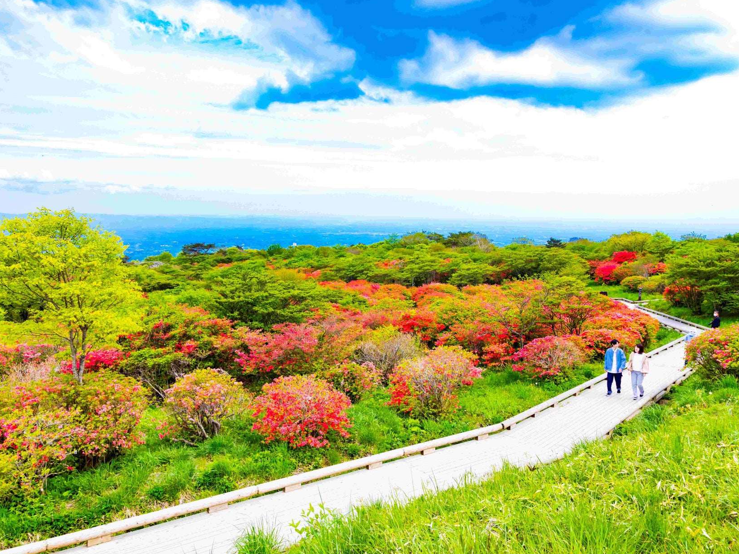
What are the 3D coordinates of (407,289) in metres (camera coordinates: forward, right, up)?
(27.72, 2.72, -0.89)

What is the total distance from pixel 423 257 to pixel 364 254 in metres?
11.1

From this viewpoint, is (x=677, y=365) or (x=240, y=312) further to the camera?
(x=240, y=312)

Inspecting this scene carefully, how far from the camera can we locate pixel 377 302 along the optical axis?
21.0 meters

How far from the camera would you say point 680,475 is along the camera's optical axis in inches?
150

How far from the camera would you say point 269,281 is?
56.8 feet

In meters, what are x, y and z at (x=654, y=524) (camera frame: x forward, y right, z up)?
(3.09, 2.34, -2.03)

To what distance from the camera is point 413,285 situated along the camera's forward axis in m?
33.5

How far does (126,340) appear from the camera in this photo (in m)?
14.3

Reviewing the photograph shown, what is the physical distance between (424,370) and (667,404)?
5.86 m

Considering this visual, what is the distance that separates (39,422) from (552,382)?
1157cm

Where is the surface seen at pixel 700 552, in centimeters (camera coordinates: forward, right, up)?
(257, 227, -189)

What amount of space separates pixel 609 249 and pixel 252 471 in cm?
5042

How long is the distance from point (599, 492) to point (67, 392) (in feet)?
28.7

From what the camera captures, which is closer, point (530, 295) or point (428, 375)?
point (428, 375)

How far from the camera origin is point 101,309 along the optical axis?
40.2 feet

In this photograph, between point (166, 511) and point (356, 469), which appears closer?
point (166, 511)

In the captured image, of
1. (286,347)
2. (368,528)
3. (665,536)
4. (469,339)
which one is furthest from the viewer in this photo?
(469,339)

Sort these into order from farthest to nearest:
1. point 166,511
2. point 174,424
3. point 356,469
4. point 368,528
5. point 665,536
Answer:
point 174,424 > point 356,469 > point 166,511 > point 368,528 > point 665,536

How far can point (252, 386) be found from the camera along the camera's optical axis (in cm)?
1313

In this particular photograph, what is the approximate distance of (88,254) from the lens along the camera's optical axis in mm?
12168

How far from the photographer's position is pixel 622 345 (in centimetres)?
1289

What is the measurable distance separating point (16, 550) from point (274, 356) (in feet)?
25.4
